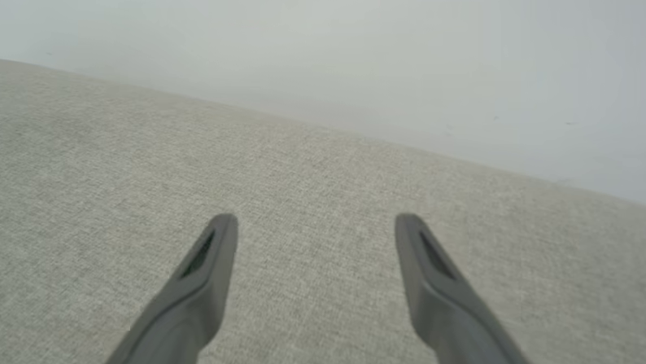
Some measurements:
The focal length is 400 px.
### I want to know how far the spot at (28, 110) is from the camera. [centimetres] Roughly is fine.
Maybe 30 cm.

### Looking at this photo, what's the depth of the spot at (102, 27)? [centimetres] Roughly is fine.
57 cm, roughly.

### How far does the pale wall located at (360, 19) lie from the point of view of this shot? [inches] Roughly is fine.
Somewhere near 17 in.

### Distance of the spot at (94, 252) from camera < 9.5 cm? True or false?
False

